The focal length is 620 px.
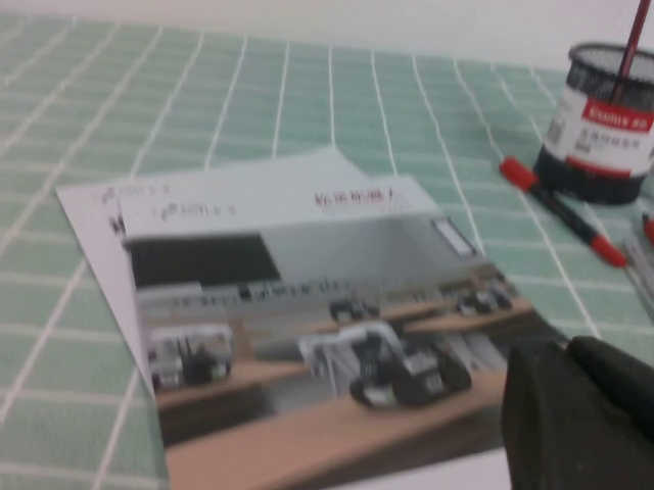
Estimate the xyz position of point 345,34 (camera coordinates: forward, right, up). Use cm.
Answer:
(73.8, 3.0, 26.0)

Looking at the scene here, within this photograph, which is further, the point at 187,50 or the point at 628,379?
the point at 187,50

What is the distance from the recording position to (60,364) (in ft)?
0.962

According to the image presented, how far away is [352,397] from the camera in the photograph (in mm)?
292

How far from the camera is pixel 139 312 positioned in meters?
0.326

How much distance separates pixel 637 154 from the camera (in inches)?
18.00

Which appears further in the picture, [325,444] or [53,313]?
[53,313]

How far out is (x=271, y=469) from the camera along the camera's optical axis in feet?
0.838

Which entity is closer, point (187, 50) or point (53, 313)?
point (53, 313)

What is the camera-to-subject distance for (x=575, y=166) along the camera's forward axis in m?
0.475

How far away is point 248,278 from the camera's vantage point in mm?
359

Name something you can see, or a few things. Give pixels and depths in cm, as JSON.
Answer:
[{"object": "brochure", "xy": [308, 307], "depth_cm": 34.2}, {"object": "pen holder", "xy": [610, 123], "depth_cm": 44.8}]

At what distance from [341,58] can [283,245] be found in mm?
396

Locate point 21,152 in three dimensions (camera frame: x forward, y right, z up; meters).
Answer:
(0.457, -0.218, 0.074)

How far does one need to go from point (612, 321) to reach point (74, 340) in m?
0.297

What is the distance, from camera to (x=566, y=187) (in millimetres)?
485

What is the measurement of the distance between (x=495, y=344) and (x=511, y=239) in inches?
4.61

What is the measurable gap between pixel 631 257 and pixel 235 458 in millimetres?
302
